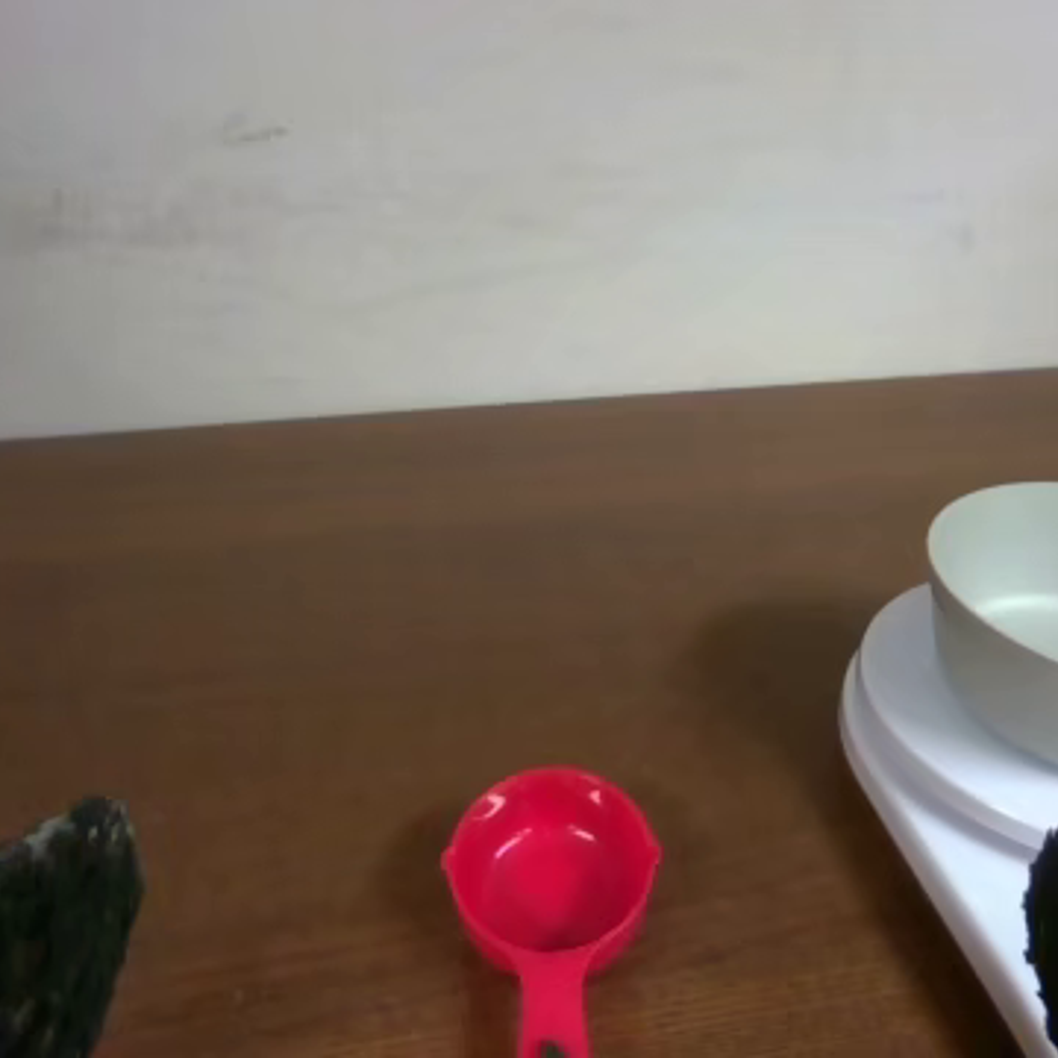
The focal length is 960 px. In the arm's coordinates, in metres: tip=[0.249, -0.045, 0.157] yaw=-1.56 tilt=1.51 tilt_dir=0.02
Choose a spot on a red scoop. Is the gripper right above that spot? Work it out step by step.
Red scoop: at (551, 862)
Going straight down, the gripper lands: below the picture
Error right in the picture ≈ -0.017 m
Error up in the picture ≈ 0.143 m
Picture right, in the arm's axes = (cos(yaw), sin(yaw)) = (cos(-1.56), sin(-1.56)) = (0.011, -1.000)
Picture up, in the arm's axes = (-sin(yaw), cos(yaw)) = (1.000, 0.011)
Move = error right × picture right + error up × picture up = -0.017 × (0.011, -1.000) + 0.143 × (1.000, 0.011) = (0.143, 0.019) m
Goal = tip + move = (0.249, -0.045) + (0.143, 0.019) = (0.392, -0.026) m
Distance to move = √(0.143² + 0.019²) = 0.144 m
Lined up (within 0.02 m)? 0.144 ≥ 0.02, so no
